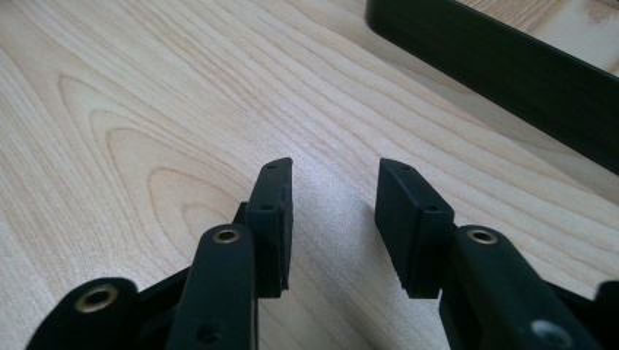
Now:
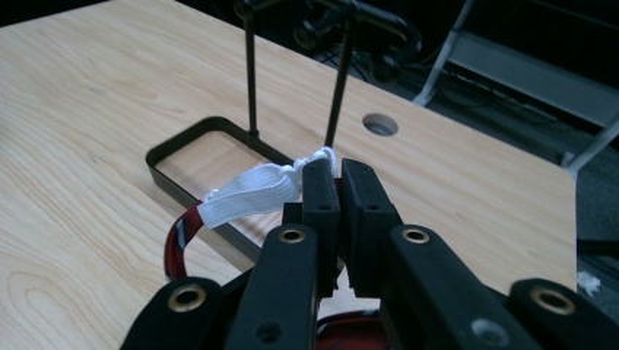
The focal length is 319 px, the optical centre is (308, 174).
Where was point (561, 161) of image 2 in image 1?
out of view
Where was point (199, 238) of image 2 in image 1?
[496, 131]
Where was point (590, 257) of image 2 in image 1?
out of view
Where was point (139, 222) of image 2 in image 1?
[363, 92]
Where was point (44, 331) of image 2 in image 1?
hidden
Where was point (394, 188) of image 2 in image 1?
out of view
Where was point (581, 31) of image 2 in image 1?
out of view
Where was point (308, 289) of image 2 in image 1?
on the gripper
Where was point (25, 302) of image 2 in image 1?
[185, 228]
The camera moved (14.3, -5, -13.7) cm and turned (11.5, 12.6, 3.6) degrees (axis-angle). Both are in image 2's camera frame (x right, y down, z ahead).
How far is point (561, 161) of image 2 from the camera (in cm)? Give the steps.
Same point in image 1: out of view, so can't triangulate
Depth ≈ 146.6 cm
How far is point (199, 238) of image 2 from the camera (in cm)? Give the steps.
Same point in image 1: (496, 131)
Lens distortion: small
With the camera's turn undone = (496, 131) rotated by (-11.5, -12.6, -3.6) degrees = (409, 188)
Shift in x = 409 - 199 = 210 px
Pixels from centre = 409 - 308 = 101 px
Depth = (focal length × move right - pixels from centre × move ahead) / shift = (319 × 14.3 - 101 × (-13.7)) / 210 = (4561.7 - (-1383.7)) / 210 = 5945.4 / 210 = 28.3 cm
